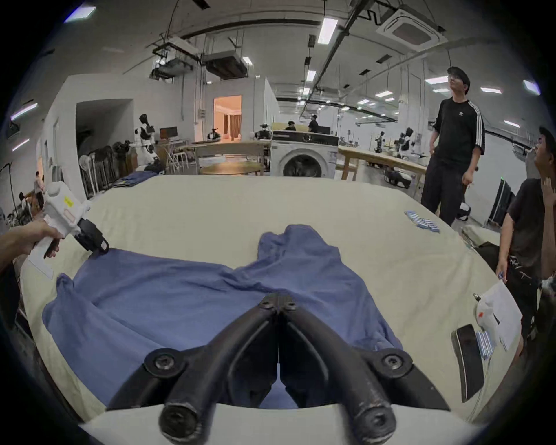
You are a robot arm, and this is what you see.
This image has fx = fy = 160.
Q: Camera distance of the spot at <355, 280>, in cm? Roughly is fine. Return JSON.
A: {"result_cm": 26}
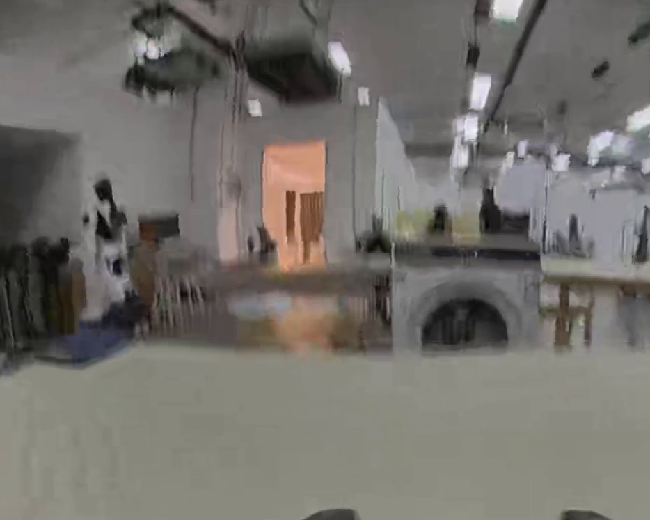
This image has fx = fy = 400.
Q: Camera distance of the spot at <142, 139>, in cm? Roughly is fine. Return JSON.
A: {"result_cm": 564}
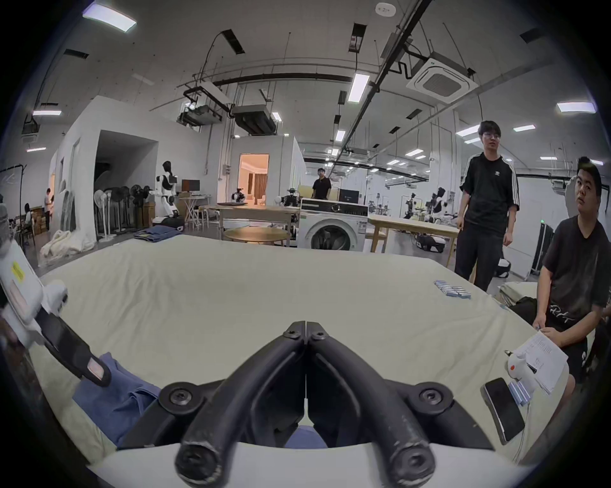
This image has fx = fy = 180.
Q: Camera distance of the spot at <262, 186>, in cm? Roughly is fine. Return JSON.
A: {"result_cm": 649}
